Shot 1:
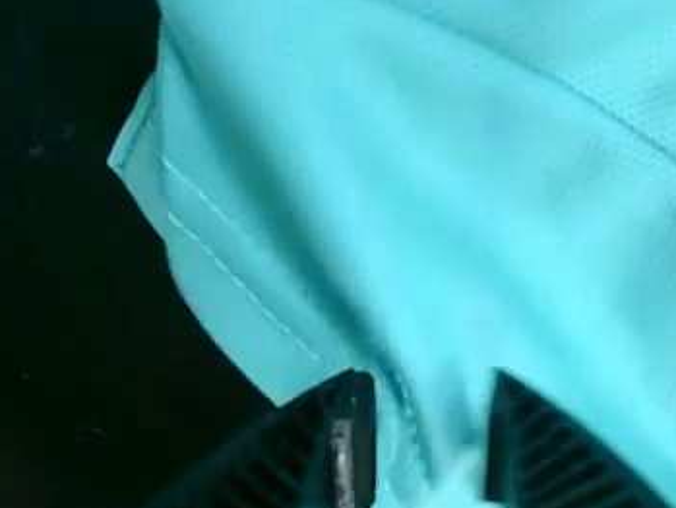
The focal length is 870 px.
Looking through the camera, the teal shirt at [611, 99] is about 14.4 cm away.
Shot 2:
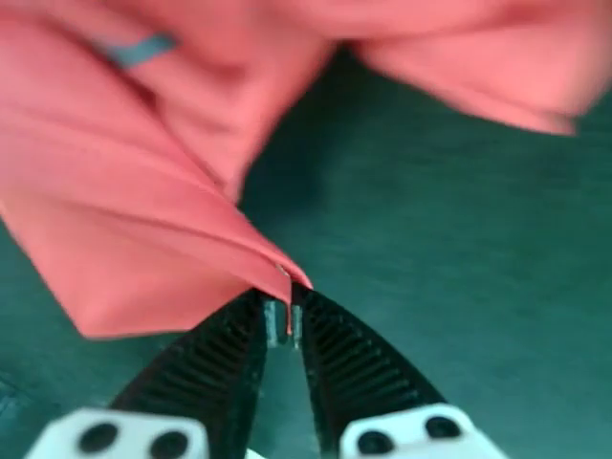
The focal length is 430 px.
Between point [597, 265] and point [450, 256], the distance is 5.3 cm.
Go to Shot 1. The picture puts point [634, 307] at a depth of 15.2 cm.
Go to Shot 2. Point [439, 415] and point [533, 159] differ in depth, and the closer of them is point [439, 415].
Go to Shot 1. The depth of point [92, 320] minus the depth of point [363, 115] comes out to 2.7 cm.
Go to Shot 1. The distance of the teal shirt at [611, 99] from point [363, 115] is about 4.2 cm.
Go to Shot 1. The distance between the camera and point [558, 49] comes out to 14.3 cm.
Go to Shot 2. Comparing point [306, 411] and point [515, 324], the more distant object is point [306, 411].
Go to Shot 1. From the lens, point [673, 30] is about 14.1 cm away.
